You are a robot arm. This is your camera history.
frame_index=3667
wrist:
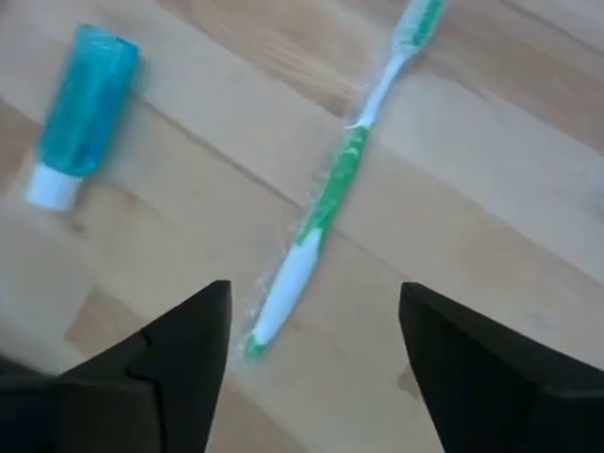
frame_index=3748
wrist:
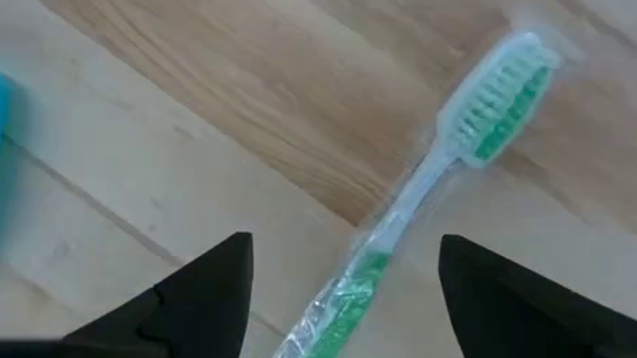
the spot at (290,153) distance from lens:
5.0 inches
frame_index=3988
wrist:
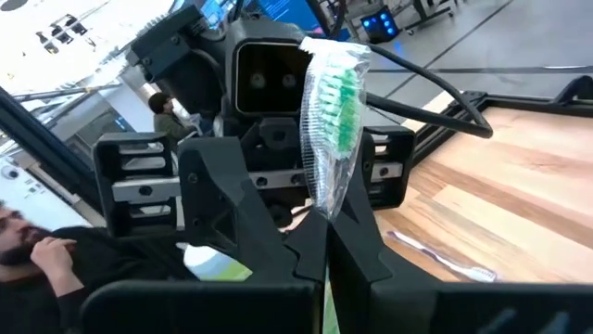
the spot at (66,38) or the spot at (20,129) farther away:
the spot at (66,38)
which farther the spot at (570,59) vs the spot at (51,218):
the spot at (51,218)
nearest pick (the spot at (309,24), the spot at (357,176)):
the spot at (357,176)
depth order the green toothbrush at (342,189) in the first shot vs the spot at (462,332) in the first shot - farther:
the green toothbrush at (342,189) in the first shot
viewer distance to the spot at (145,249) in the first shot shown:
8.2 inches
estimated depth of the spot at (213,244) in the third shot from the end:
8.0 inches
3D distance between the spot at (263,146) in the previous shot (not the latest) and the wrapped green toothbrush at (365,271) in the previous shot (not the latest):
1.9 inches
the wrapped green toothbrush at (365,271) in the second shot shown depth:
5.3 inches
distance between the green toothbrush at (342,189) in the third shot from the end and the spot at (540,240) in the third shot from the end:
3.4 inches
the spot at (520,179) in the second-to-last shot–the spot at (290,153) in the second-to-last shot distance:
2.4 inches
